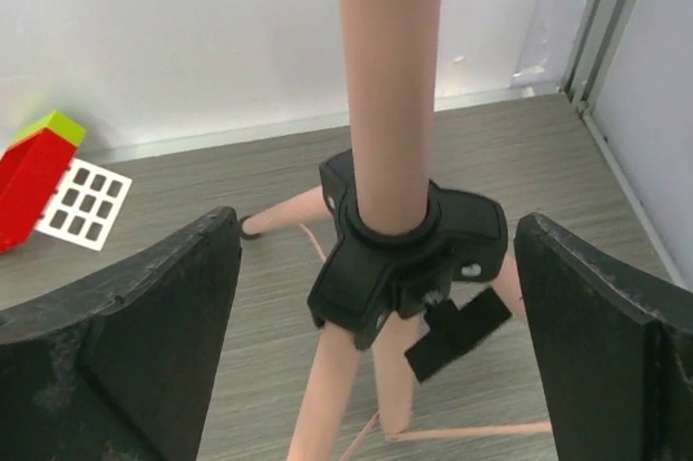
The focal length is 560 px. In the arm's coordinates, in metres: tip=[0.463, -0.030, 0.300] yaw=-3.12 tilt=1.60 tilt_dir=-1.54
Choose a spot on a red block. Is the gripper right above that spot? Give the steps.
Red block: at (3, 214)
Spot straight below the gripper: (375, 225)
Offset right in the picture ≈ -0.292 m
Offset up in the picture ≈ 0.162 m
Picture right, in the arm's axes = (cos(yaw), sin(yaw)) = (cos(-3.12), sin(-3.12)) = (-1.000, -0.022)
Picture up, in the arm's axes = (-sin(yaw), cos(yaw)) = (0.022, -1.000)
Move = offset right × picture right + offset up × picture up = -0.292 × (-1.000, -0.022) + 0.162 × (0.022, -1.000) = (0.296, -0.156) m
Target = tip + move = (0.463, -0.030) + (0.296, -0.156) = (0.759, -0.186) m
Length of the move = √(0.296² + (-0.156)²) = 0.335 m
Lined up (within 0.02 m)? 0.335 ≥ 0.02, so no
